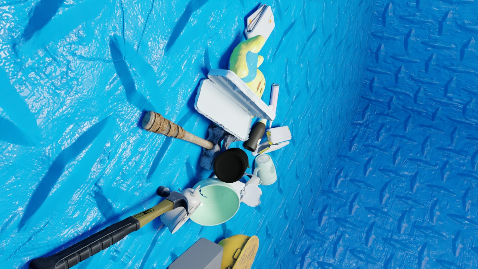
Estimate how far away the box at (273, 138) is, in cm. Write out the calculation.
Opposite edges: (256, 150), (291, 138)
Real size across the view: about 14.9 cm
Apparent size = sqrt((291 - 256)^2 + (150 - 138)^2) = 37 px
Focal length: about 340 px
Distance from the camera = focal length * real size / apparent size = 340 * 14.9 / 37 = 136.9 cm
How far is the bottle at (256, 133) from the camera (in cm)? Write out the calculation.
Opposite edges: (264, 118), (247, 150)
Real size across the view: about 12.5 cm
Apparent size = sqrt((264 - 247)^2 + (150 - 118)^2) = 36 px
Distance from the camera = focal length * real size / apparent size = 340 * 12.5 / 36 = 118.1 cm
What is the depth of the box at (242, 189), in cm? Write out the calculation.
Opposite edges: (244, 174), (260, 202)
Real size across the view: about 9.9 cm
Apparent size = sqrt((260 - 244)^2 + (202 - 174)^2) = 32 px
Distance from the camera = focal length * real size / apparent size = 340 * 9.9 / 32 = 105.2 cm
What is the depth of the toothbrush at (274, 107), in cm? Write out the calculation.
Opposite edges: (275, 83), (270, 128)
Real size across the view: about 17.2 cm
Apparent size = sqrt((275 - 270)^2 + (128 - 83)^2) = 45 px
Distance from the camera = focal length * real size / apparent size = 340 * 17.2 / 45 = 130.0 cm
